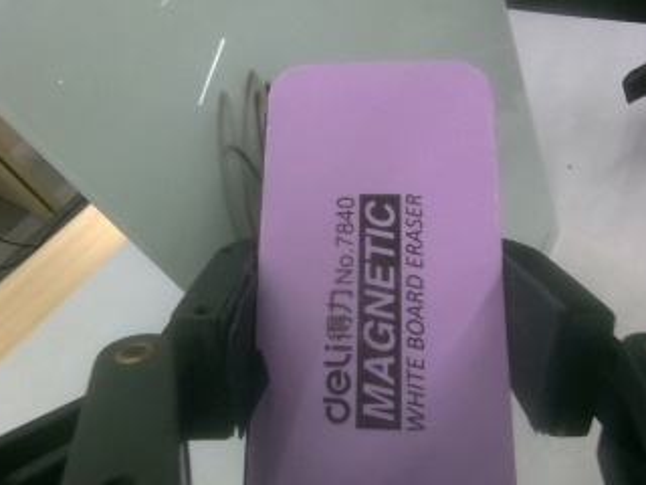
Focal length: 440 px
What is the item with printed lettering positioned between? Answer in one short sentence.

It is between the two dark jaws of the gripper.

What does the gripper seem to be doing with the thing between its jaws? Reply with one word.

Holding

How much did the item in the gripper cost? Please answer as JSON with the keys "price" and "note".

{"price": null, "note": "The photo doesn't show what it cost, so I can't tell."}

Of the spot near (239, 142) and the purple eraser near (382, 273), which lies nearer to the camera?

Going with the purple eraser.

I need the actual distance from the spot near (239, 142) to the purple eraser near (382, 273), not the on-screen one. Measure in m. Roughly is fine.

It comes to 0.07 meters.

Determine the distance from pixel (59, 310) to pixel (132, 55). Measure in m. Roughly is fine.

The distance is about 0.31 meters.

